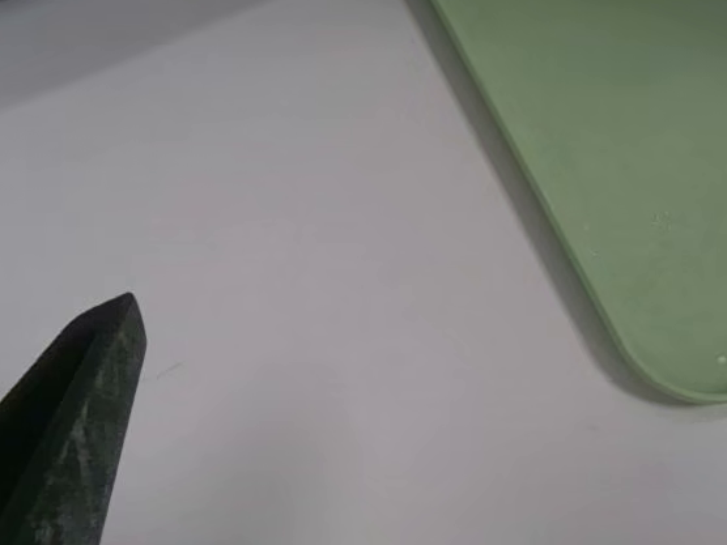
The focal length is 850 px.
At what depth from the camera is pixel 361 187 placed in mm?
324

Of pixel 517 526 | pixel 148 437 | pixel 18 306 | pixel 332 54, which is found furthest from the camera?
pixel 332 54

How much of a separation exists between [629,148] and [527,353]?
3.50 inches

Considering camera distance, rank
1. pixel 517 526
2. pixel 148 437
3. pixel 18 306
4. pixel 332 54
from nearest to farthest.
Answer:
pixel 517 526 < pixel 148 437 < pixel 18 306 < pixel 332 54

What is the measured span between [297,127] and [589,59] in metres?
0.12

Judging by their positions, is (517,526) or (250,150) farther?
(250,150)

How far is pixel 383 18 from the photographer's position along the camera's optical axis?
13.78 inches

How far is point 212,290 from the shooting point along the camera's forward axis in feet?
1.03

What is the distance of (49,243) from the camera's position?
326 mm

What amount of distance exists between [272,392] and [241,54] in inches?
5.51

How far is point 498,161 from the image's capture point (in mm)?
324

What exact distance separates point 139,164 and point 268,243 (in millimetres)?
62

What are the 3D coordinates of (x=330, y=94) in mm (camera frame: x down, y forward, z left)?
(-69, 339, 13)

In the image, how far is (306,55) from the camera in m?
0.35

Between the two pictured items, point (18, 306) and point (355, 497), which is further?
point (18, 306)

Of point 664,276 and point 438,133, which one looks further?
point 438,133

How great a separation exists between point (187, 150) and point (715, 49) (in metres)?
0.21

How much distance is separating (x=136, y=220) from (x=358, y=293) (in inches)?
3.55

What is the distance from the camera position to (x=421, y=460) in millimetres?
285

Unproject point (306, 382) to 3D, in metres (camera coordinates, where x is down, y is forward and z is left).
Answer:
(0.039, 0.299, 0.020)

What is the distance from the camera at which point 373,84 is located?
34.0 centimetres

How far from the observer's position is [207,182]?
0.33 meters

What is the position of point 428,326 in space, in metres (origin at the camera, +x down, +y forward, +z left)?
(0.020, 0.302, -0.023)
